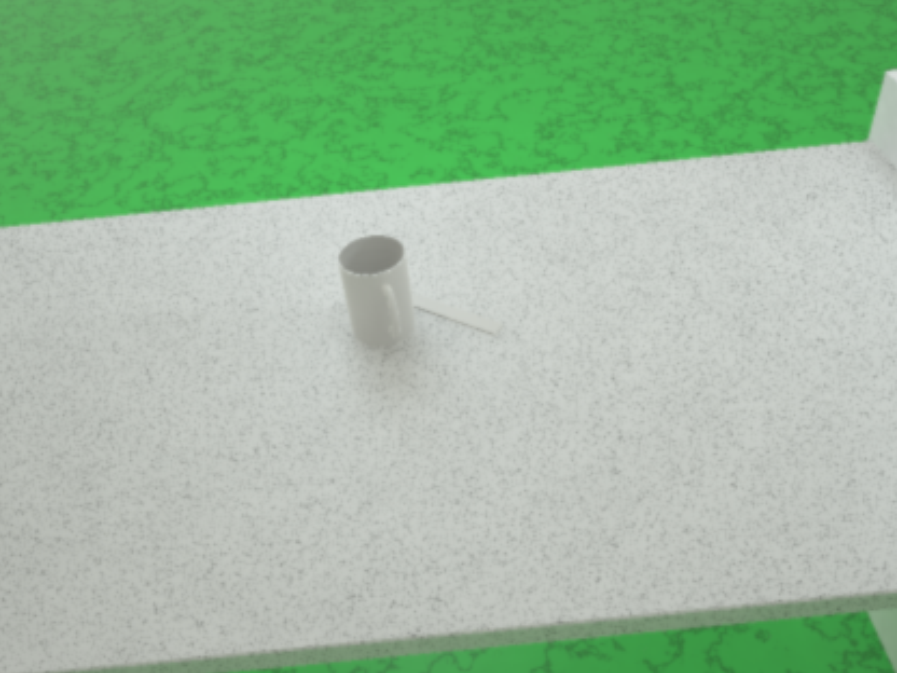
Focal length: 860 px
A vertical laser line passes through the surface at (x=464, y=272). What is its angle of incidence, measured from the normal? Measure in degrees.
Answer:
0 deg
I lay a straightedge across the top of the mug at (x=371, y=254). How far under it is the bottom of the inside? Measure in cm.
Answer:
10.4 cm
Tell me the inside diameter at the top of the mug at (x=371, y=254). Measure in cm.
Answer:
7.7 cm
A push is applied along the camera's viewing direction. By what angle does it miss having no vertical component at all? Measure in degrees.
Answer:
41 deg
